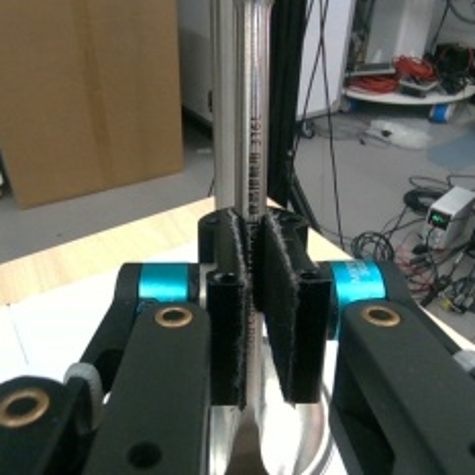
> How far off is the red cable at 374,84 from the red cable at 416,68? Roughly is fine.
23 centimeters.
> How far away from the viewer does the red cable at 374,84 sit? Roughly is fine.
255 centimeters.
